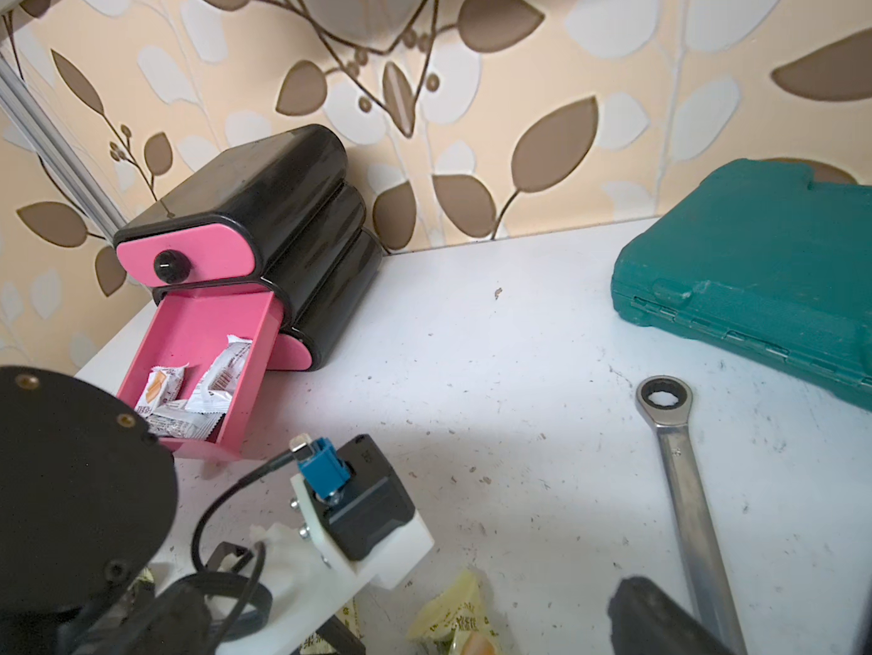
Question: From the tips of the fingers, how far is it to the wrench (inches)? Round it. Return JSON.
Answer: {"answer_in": 9}

